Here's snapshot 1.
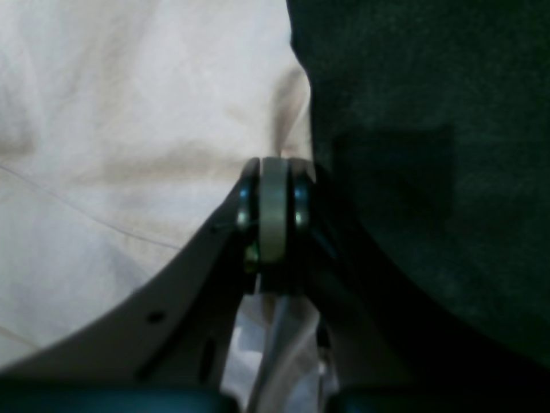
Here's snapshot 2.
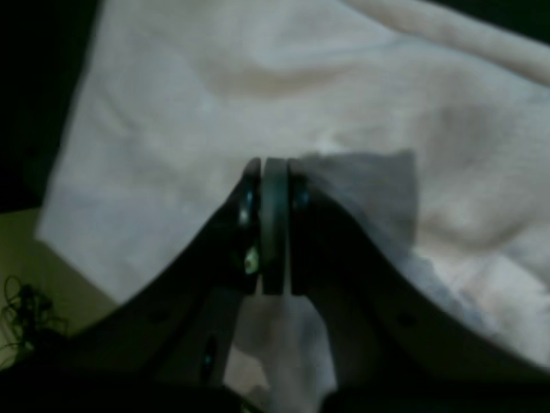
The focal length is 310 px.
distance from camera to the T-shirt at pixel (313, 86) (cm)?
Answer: 12.4
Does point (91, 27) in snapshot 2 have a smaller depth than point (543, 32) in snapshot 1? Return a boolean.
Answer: false
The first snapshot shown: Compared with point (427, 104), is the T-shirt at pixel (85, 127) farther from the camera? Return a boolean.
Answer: true
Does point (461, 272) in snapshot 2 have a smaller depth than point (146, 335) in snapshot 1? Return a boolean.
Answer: false
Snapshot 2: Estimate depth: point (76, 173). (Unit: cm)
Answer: 20.1
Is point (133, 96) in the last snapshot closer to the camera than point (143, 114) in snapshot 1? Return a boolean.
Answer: false
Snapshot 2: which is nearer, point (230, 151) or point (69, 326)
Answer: point (230, 151)
